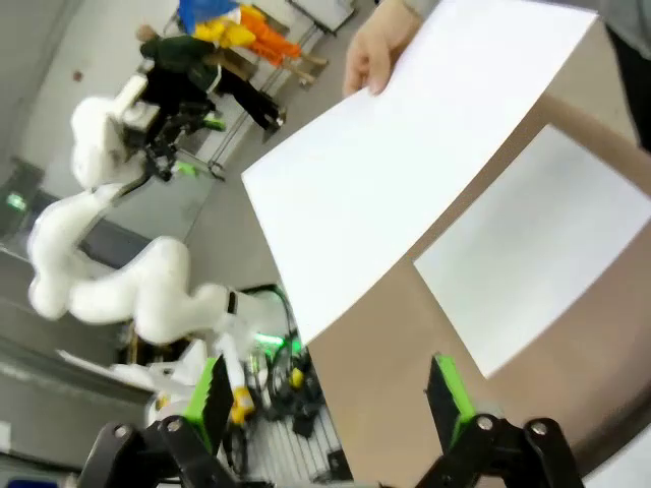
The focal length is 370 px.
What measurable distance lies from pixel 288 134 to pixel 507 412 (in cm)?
327.0

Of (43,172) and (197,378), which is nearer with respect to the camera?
(197,378)

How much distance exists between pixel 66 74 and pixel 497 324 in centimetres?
458.1

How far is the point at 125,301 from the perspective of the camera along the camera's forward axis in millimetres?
764

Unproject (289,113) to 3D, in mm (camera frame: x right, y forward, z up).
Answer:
(-383, 3468, 1416)

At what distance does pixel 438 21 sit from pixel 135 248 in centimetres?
533.8

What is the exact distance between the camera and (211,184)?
442.4 cm

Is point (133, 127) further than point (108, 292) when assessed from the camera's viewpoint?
No

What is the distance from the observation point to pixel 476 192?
0.504 m

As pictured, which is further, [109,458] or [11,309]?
[11,309]

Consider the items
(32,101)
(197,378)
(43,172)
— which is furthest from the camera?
(43,172)

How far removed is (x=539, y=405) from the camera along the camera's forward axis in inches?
13.09

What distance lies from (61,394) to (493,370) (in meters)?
3.333

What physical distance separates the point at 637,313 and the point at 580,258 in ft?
0.322

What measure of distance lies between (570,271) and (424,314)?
0.694ft

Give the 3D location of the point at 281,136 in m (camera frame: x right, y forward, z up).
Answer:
(-0.446, 3.378, 1.135)

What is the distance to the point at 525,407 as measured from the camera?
345 mm

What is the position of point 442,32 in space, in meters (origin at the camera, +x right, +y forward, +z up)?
(0.108, 0.288, 0.209)

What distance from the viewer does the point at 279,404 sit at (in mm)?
825

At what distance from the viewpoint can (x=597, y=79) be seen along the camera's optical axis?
1.171 metres

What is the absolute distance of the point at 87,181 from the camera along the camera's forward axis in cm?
59.7

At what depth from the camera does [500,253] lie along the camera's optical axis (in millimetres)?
443

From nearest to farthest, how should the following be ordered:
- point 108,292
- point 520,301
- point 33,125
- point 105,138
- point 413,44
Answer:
point 413,44
point 520,301
point 105,138
point 108,292
point 33,125
